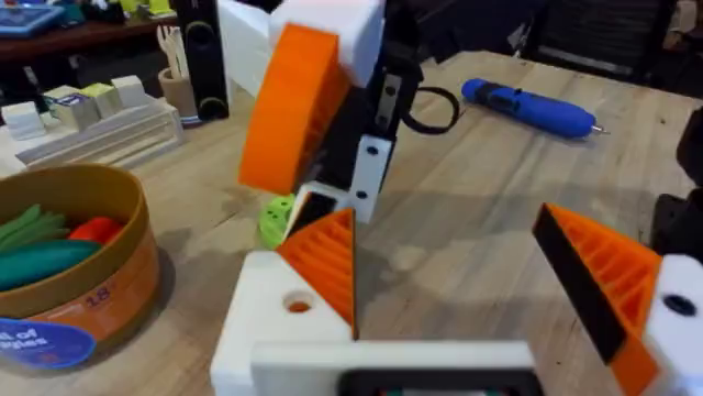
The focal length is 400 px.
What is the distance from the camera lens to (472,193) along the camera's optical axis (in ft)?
1.577

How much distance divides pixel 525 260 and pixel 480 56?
60.7cm

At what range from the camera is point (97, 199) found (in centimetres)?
34.2

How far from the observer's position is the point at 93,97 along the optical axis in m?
0.470

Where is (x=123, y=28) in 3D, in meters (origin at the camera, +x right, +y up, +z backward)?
(-0.725, 0.560, -1.288)

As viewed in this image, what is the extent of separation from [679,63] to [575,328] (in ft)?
6.404

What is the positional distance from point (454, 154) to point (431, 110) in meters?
0.135

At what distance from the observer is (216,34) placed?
0.284 m

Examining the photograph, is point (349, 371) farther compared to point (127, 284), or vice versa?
point (127, 284)

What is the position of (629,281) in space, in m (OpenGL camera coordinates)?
(0.088, -0.025, -0.124)

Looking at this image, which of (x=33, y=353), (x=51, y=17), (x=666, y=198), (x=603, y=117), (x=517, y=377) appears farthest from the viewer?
(x=51, y=17)

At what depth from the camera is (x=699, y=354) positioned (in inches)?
3.78

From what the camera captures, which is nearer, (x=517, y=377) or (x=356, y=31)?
(x=517, y=377)

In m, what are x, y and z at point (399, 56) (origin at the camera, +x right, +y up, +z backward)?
(0.028, 0.079, -0.218)

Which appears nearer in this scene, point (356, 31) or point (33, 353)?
point (356, 31)

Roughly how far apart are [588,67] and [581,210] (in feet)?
4.846

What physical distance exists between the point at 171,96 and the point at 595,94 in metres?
0.718

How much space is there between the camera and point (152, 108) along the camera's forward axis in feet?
1.685

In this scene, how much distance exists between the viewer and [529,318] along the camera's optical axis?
34.3cm

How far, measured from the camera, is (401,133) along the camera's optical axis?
1.923 ft

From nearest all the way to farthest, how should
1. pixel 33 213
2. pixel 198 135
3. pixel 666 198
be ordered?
pixel 33 213
pixel 666 198
pixel 198 135

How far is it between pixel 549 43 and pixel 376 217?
164.6cm

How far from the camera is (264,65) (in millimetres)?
259
